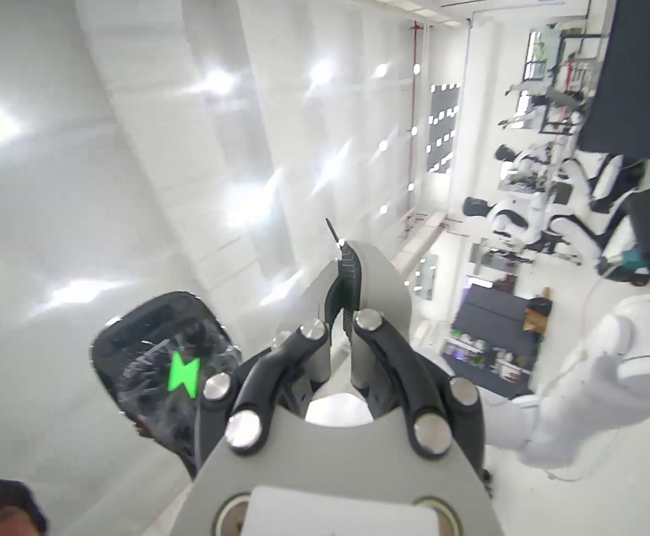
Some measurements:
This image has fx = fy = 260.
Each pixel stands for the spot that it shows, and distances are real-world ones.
Operator: The point at 387,24 is how far from the point at 196,182?
Robot: approx. 24.9 ft
Operator: How far does the camera sit from the point at 538,313?
Robot: approx. 12.8 ft
Operator: In this image, which is closer: the point at 250,256 or the point at 387,24?
Robot: the point at 250,256
Operator: How far are the point at 250,256 and the point at 145,253 from each other?
Robot: approx. 6.2 ft
Operator: Give me the range from the camera to the point at 145,253.
Robot: approx. 13.1 ft
Operator: am i right that the point at 224,178 is further from camera than the point at 376,151
(yes/no)
Robot: no
Operator: Find the distance between the point at 196,182 and the camera.
Robot: approx. 13.8 ft
